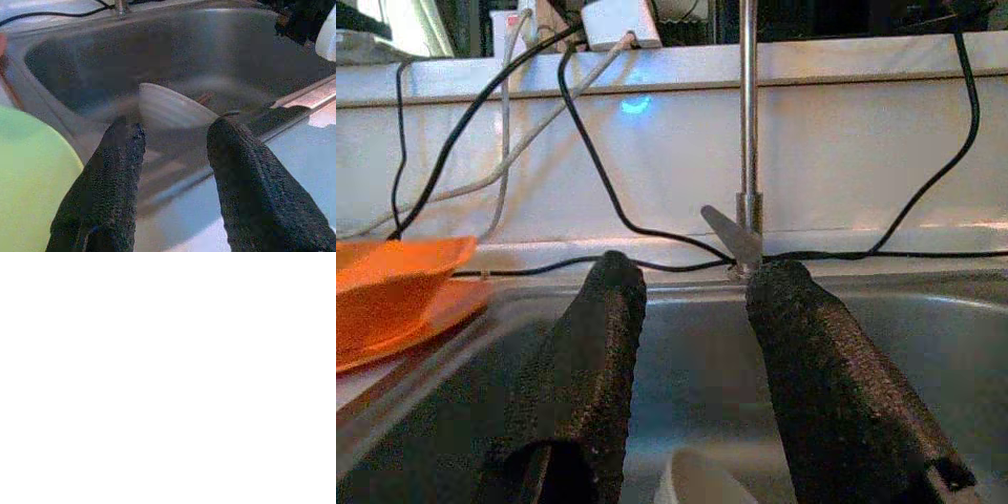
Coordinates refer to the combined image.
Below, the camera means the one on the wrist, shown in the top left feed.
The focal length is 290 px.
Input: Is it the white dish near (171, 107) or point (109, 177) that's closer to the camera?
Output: point (109, 177)
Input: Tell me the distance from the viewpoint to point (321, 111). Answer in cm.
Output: 24.1 cm
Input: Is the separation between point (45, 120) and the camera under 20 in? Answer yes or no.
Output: yes
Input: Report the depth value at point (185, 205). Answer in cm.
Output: 15.4 cm
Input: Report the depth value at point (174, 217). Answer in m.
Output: 0.148 m
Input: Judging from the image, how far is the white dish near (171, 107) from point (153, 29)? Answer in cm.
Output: 23.0 cm
